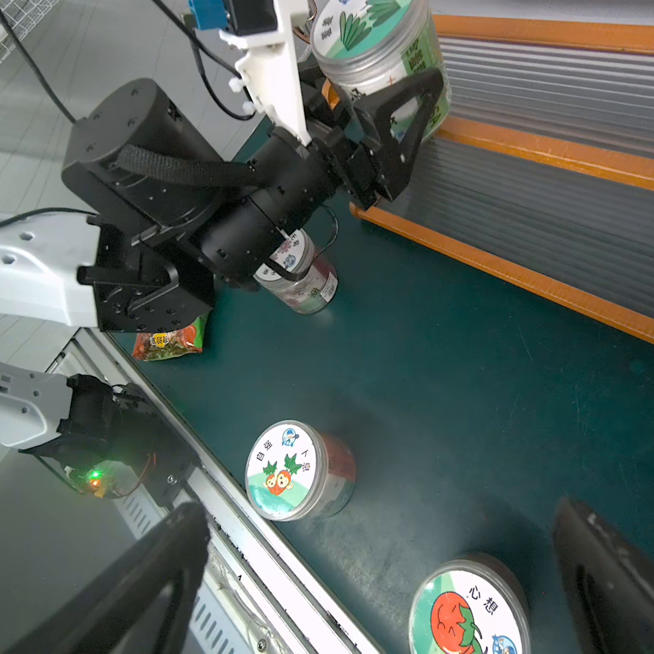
remaining fingertip advance to the jar at pixel x=374, y=39 in cm? Answer: 25.5 centimeters
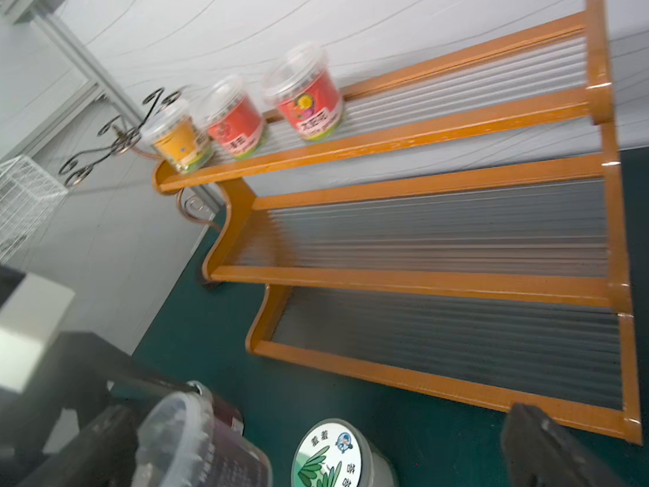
remaining fingertip advance to the tomato jar at pixel x=298, y=87 in cm? Answer: 29.8 centimeters
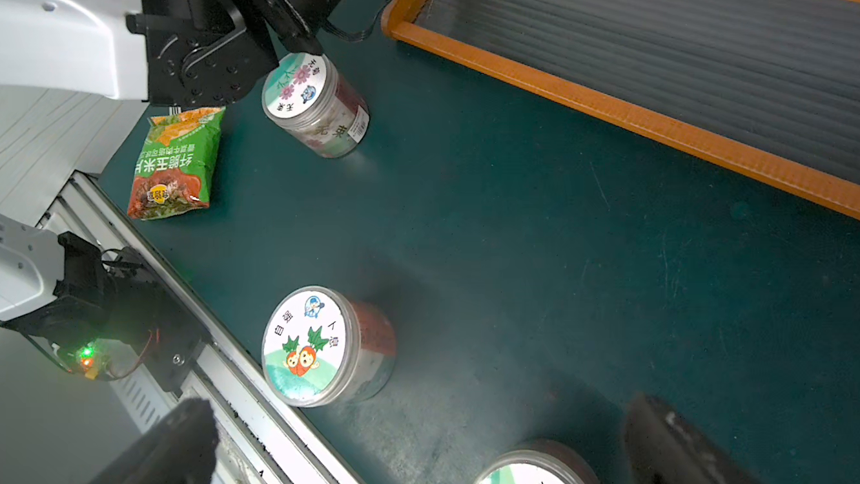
remaining fingertip advance to the jar at pixel x=310, y=100 in cm? Answer: 35.8 centimeters
